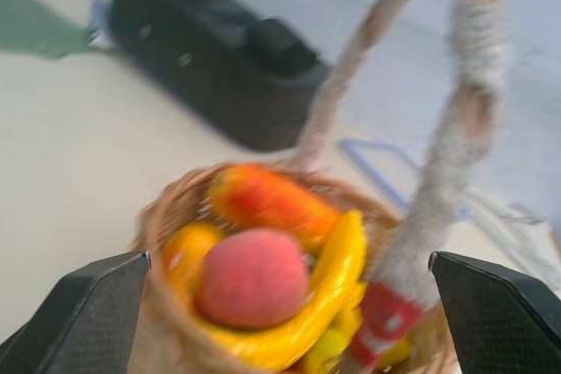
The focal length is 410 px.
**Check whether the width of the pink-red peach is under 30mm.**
No.

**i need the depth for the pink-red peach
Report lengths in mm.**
207

